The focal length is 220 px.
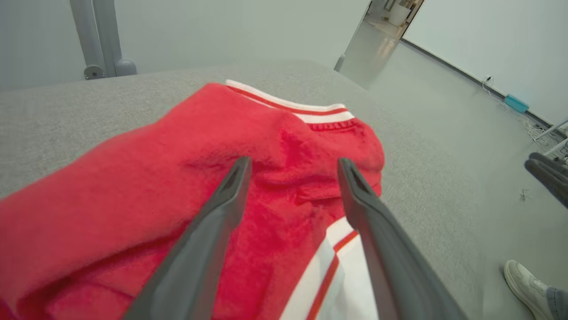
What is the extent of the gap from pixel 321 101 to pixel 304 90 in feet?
0.120

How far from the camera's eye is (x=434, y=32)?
8.846ft

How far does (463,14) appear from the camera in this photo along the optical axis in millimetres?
2465

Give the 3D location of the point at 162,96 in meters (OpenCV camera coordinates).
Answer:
(-0.144, -0.068, 0.253)

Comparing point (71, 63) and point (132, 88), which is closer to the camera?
point (132, 88)

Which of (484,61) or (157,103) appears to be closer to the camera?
(157,103)

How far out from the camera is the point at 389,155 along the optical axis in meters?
0.312

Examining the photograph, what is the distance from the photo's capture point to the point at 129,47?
49.3 centimetres

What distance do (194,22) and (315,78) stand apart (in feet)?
1.193

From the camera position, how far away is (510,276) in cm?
68.8

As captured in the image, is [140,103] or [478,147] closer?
[140,103]

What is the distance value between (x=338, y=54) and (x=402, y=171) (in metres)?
0.956

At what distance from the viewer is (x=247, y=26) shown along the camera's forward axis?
25.86 inches

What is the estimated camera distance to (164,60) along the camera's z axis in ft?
1.857

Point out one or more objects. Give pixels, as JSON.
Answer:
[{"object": "garment", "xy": [133, 177]}]

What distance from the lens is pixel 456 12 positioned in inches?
98.46

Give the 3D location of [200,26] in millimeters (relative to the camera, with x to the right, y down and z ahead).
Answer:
(-222, -336, 566)

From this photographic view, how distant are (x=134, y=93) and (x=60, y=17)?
328 mm
